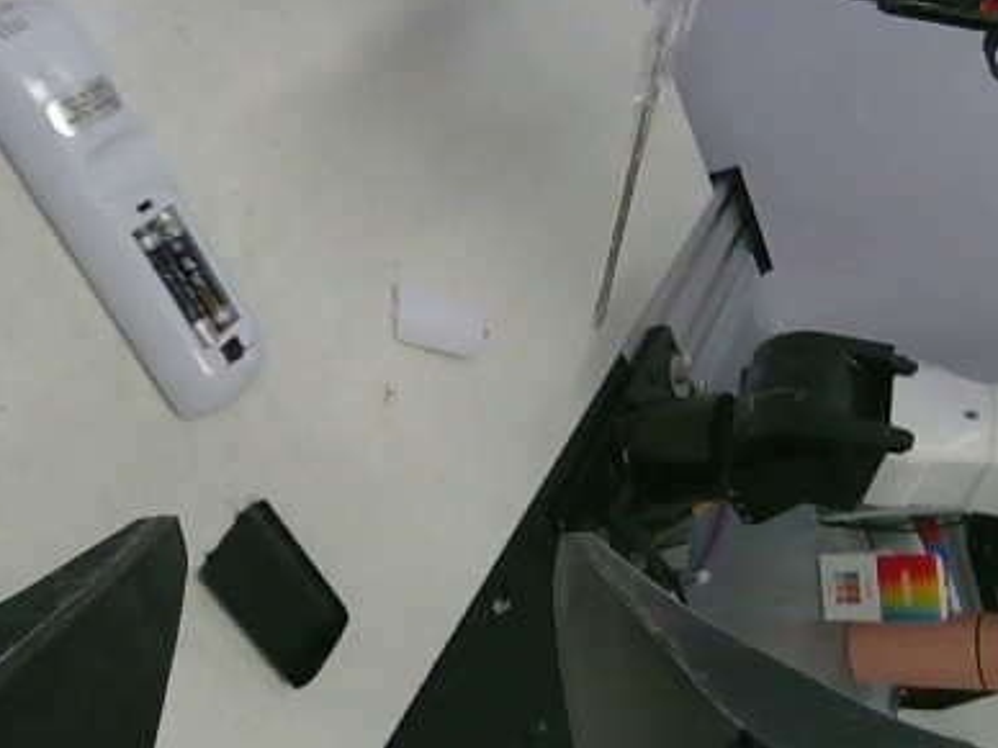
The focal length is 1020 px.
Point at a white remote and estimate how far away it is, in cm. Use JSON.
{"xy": [24, 60], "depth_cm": 29.8}
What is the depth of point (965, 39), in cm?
66.1
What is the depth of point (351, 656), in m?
0.408
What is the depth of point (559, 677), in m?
0.523
